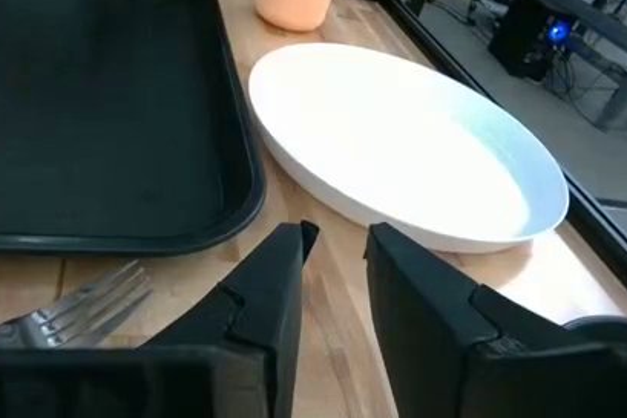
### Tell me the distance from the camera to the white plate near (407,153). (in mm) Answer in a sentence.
Seen from the camera, the white plate lies at a depth of 422 mm.

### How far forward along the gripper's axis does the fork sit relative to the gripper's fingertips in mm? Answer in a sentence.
Looking down the gripper's axis, the fingertips are behind the fork by 87 mm.

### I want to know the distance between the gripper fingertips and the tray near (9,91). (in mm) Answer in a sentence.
The straight-line distance between the gripper tips and the tray is 315 mm.

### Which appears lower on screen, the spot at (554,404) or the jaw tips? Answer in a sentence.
The spot at (554,404) is lower in the picture.

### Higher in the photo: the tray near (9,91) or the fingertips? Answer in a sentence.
In the photo, the tray near (9,91) appears higher than the fingertips.

